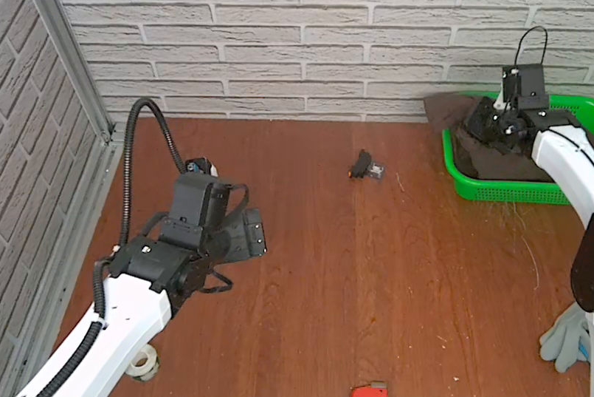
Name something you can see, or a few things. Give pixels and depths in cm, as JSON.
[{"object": "small black metal object", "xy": [364, 167], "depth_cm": 114.7}]
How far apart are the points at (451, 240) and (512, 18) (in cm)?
46.2
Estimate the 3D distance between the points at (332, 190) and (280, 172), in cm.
12.1
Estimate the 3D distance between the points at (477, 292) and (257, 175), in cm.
51.5
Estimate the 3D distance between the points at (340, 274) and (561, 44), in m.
0.665
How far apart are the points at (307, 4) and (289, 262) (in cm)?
50.1
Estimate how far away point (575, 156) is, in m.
0.706
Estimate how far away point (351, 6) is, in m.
1.046
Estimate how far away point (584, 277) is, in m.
0.640
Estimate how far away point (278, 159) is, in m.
1.191
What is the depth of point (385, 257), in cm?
102.8
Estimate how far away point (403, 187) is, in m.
1.145
